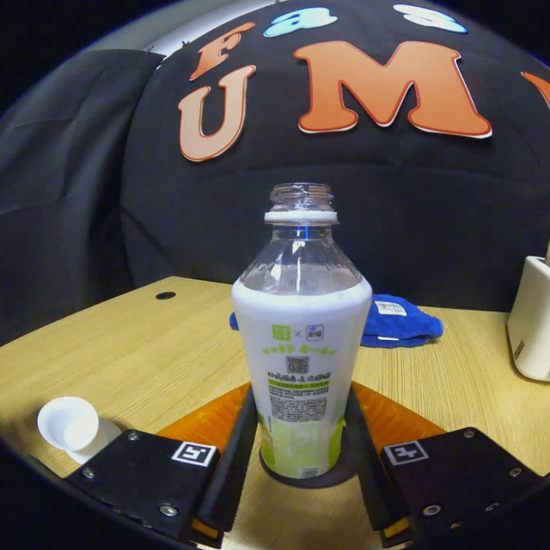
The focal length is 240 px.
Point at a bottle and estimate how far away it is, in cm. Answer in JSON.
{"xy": [301, 291], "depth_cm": 8.4}
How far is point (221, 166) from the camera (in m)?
0.52
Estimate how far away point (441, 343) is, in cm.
33.7
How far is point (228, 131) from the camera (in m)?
0.47
